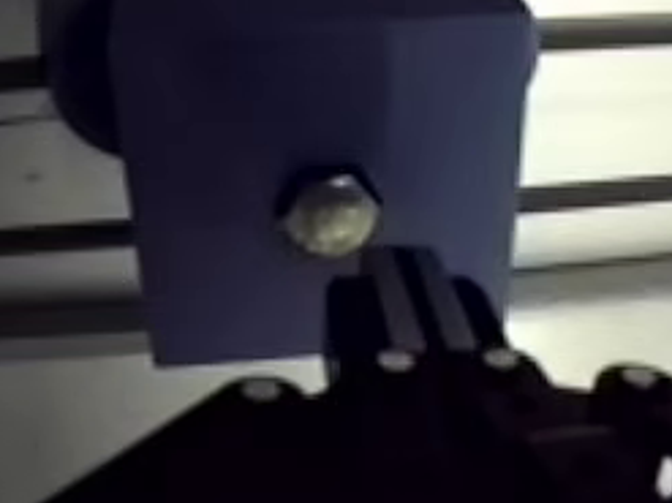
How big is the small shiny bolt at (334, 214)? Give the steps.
Real size ≈ 1.8 cm
Edges: (281, 214), (379, 214)
Size in pixels = 379 − 281 = 98 px
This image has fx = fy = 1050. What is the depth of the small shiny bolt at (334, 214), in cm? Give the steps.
Distance = focal length × real size ÷ size in pixels = 1050 × 1.8 ÷ 98 = 19.3 cm
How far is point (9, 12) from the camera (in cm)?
24.7
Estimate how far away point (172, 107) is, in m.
0.182
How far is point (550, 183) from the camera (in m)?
0.283
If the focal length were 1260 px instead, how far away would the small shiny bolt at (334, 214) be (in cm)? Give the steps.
Distance = focal length × real size ÷ size in pixels = 1260 × 1.8 ÷ 98 = 23.1 cm
